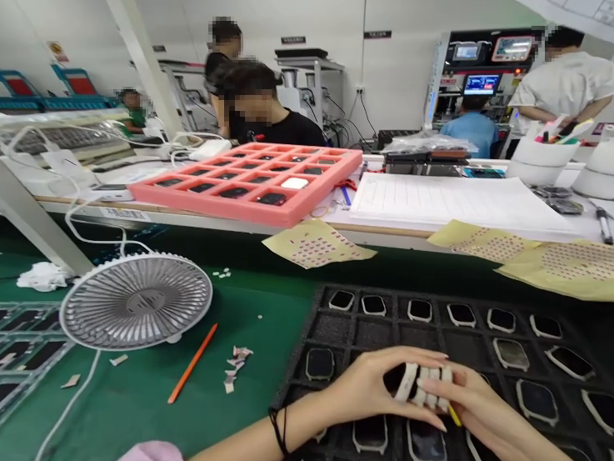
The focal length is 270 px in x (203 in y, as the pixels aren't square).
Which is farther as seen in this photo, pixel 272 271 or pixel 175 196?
pixel 272 271

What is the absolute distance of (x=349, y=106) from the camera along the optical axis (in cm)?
292.4

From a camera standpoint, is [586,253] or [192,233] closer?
[586,253]

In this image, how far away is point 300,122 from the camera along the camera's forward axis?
1.132 m

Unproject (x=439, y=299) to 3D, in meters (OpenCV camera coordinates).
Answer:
(0.246, 0.167, 0.487)

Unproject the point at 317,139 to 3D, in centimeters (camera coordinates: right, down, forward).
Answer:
(5.0, -55.2, 116.0)

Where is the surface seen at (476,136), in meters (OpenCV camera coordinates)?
(1.387, -1.022, 1.944)

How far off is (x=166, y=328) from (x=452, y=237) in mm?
441

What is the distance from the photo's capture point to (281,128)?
1147 millimetres

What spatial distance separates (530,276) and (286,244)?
0.371 meters

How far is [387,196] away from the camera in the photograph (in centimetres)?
43.5

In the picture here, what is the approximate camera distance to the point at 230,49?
5.175 feet

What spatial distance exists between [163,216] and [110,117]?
1.825ft

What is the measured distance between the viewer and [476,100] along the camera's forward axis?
6.053 feet

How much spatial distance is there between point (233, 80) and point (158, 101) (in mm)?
303

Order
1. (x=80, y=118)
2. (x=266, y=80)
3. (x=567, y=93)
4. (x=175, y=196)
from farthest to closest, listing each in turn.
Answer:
(x=567, y=93)
(x=266, y=80)
(x=80, y=118)
(x=175, y=196)

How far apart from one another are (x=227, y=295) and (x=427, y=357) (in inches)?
16.33

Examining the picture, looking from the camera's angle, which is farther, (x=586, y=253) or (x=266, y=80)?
(x=266, y=80)

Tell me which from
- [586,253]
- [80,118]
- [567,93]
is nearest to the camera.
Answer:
[586,253]

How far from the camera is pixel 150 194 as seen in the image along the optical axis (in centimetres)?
46.2

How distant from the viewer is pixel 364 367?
31.5 cm

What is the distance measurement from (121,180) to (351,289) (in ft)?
1.719

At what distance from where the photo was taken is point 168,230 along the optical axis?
0.883 m
